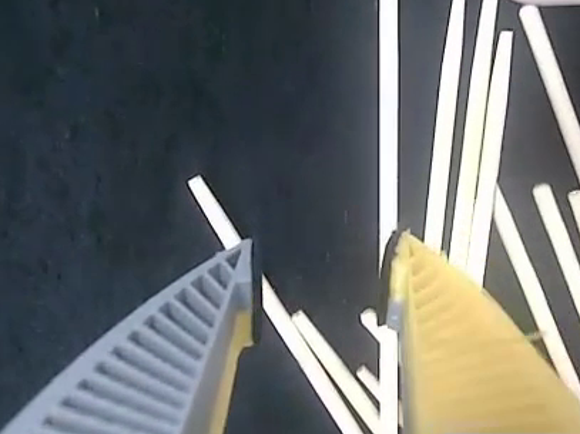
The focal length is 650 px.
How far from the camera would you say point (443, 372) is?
98 mm

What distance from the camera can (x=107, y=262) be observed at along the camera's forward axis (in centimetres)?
21.4

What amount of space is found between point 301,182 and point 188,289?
0.09m

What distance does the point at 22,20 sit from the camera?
20.2cm

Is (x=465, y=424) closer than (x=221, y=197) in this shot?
Yes

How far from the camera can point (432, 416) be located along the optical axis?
0.09m

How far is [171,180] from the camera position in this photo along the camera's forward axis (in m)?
0.21

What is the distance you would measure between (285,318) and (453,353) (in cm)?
11.2

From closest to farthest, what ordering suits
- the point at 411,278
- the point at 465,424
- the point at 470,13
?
the point at 465,424 < the point at 411,278 < the point at 470,13

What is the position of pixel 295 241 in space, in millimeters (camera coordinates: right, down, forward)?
(2, 8, 209)

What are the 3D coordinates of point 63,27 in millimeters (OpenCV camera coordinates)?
(-70, -59, 202)

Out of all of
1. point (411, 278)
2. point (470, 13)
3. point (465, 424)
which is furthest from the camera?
point (470, 13)

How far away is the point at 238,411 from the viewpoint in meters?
0.22

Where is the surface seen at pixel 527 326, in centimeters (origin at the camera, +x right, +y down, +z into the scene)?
(7.7, 3.6, 21.0)

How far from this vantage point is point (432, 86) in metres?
0.20

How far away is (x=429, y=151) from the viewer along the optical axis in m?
0.20

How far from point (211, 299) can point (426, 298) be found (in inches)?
1.57

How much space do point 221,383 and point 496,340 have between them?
4.6 centimetres

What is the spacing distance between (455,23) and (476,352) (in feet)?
0.41

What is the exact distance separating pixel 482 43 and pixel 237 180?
0.09 metres

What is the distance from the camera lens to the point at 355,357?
214 mm

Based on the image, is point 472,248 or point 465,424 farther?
point 472,248

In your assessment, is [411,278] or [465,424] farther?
[411,278]
